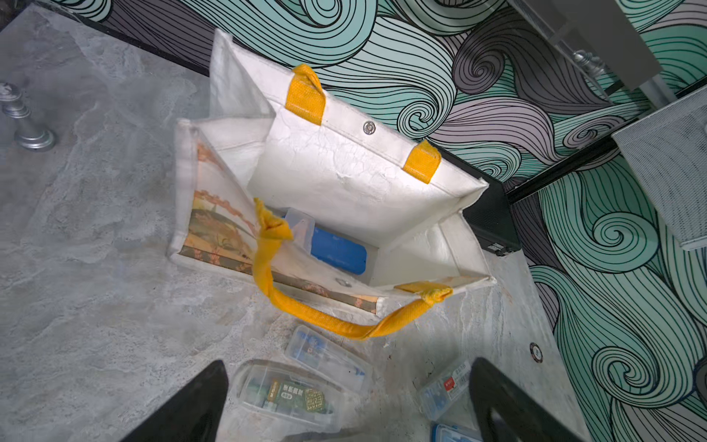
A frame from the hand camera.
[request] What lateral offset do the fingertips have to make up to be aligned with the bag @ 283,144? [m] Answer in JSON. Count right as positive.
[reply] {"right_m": -0.070}
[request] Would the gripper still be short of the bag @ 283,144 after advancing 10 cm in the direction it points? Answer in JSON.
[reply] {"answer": true}
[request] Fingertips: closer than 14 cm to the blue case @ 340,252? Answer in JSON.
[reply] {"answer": false}
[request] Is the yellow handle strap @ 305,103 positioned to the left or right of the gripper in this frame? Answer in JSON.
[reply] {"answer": "left"}
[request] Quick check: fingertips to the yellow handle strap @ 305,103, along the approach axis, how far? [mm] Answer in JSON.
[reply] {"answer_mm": 213}
